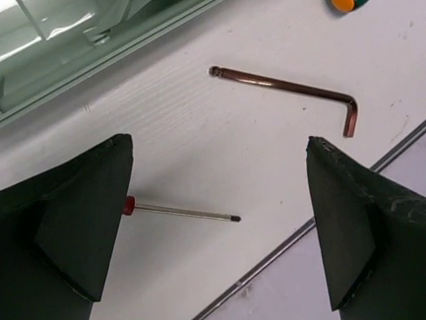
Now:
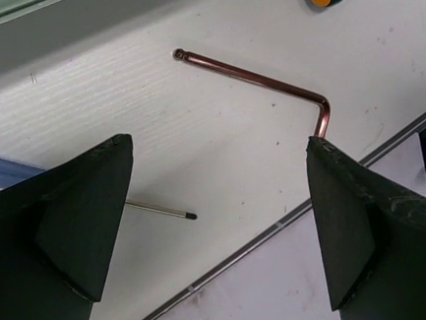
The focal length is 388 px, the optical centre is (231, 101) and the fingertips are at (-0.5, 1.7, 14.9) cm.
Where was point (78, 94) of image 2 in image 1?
[127, 117]
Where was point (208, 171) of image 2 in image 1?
[247, 176]
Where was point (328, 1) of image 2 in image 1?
[351, 6]
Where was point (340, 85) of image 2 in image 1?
[366, 83]
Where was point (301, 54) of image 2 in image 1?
[327, 58]
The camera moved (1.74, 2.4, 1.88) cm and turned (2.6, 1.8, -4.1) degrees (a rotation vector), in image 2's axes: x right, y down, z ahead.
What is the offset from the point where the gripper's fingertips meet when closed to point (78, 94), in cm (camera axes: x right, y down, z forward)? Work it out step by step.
Match in image 1: (127, 117)
Lens distortion: small
With the camera's turn undone = (127, 117) rotated by (-2.6, -1.8, 4.1) degrees = (112, 127)
Shift in x = 112 - 78 = 34 px
Pixels from centre = 112 - 231 = -119 px
Depth = (focal length * move right - pixels from centre * move ahead) / shift = (388 * 1.74 - (-119) * 1.88) / 34 = (675.12 - (-223.72)) / 34 = 898.84 / 34 = 26.4 cm
Right of the camera = (x - centre x) * depth / focal length = (78 - 231) * 26.4 / 388 = -10.4 cm
Down from the camera = (y - centre y) * depth / focal length = (94 - 101) * 26.4 / 388 = -0.5 cm
Offset = (right, down, depth) - fingertips = (-10.4, -0.5, 26.4) - (-0.5, 1.7, 14.9) = (-9.9, -2.2, 11.5) cm
Would closing now pinch that exact spot? no
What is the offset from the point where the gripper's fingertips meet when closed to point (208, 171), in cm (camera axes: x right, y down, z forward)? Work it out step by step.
Match in image 1: (247, 176)
Lens distortion: small
With the camera's turn undone = (247, 176) rotated by (-2.6, -1.8, 4.1) degrees = (229, 195)
Shift in y = 195 - 171 = 24 px
Pixels from centre = 195 - 101 = 94 px
Depth = (focal length * move down - pixels from centre * move ahead) / shift = (388 * 2.4 - 94 * 1.88) / 24 = (931.2 - 176.72) / 24 = 754.48 / 24 = 31.4 cm
Right of the camera = (x - centre x) * depth / focal length = (208 - 231) * 31.4 / 388 = -1.9 cm
Down from the camera = (y - centre y) * depth / focal length = (171 - 101) * 31.4 / 388 = 5.7 cm
Offset = (right, down, depth) - fingertips = (-1.9, 5.7, 31.4) - (-0.5, 1.7, 14.9) = (-1.4, 4.0, 16.5) cm
Would closing now pinch that exact spot? no
